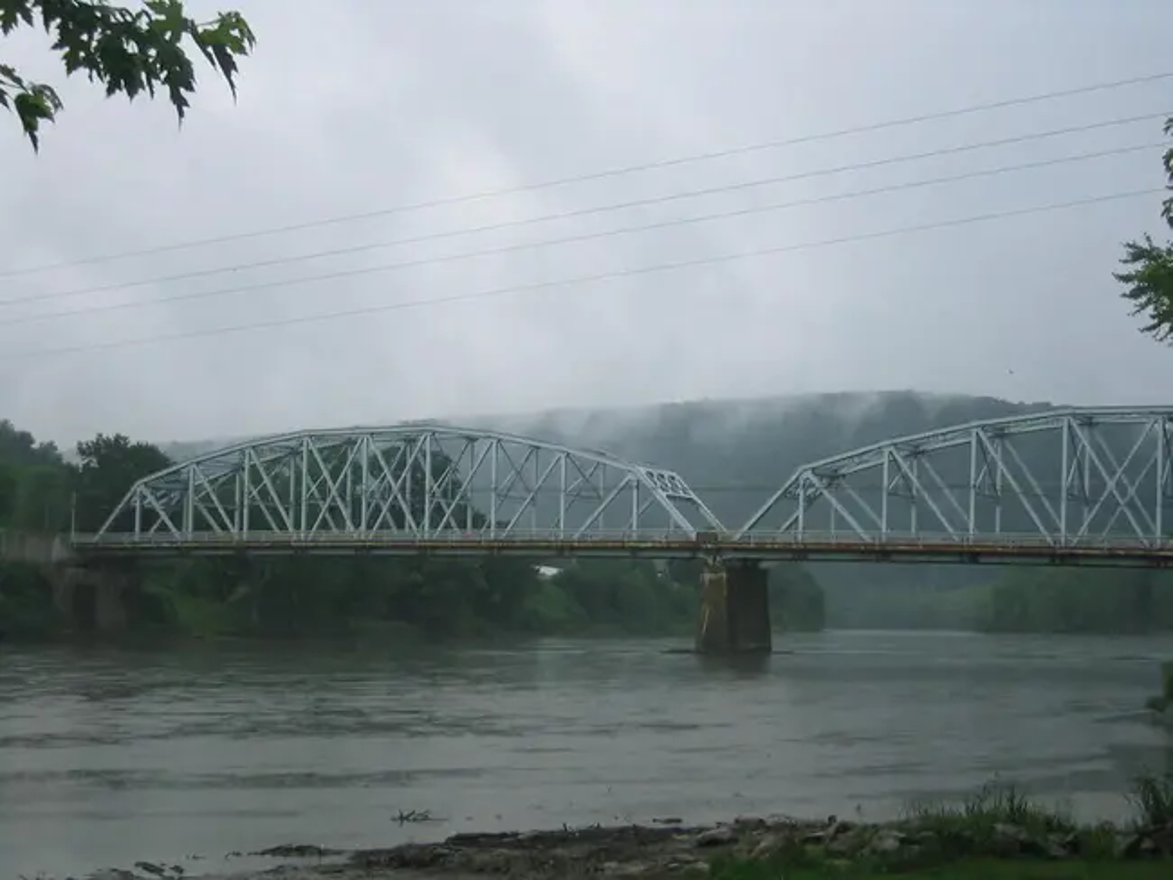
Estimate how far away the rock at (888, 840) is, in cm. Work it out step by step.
Edges: (870, 842), (902, 842)
True size ≈ 34.0 cm
Size in the image = 902 − 870 = 32 px
Focal length ≈ 1590 px
Distance = focal length × true size ÷ size in the image = 1590 × 34.0 ÷ 32 = 1689.4 cm
